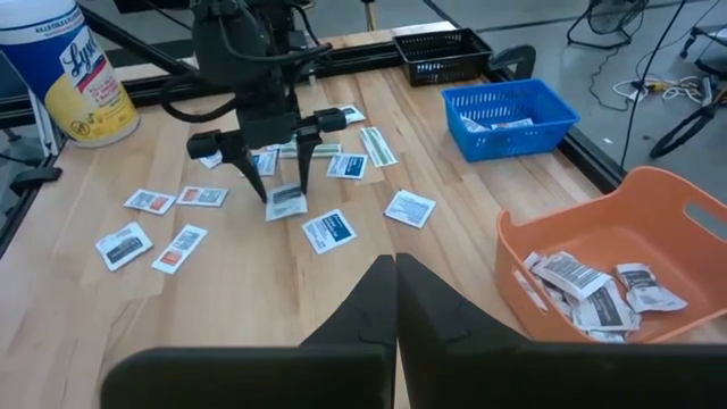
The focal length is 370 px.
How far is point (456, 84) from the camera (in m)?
0.648
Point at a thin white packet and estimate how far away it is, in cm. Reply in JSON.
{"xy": [650, 297], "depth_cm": 33.9}
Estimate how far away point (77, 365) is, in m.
0.333
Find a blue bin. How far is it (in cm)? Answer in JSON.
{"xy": [511, 101], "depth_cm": 55.2}
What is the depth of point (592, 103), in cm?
208.8
